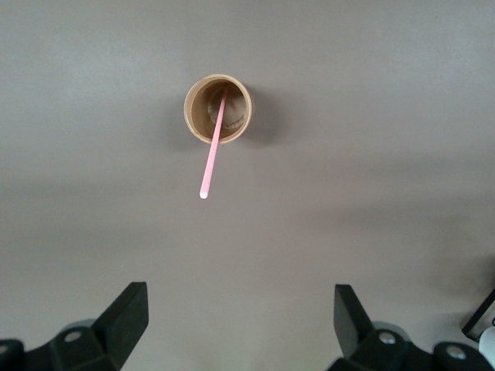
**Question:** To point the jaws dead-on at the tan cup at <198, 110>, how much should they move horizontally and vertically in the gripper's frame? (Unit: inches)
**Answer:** 3.0 to the left / 4.5 up

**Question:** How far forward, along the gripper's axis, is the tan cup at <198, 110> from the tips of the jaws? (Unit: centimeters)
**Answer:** 27.5

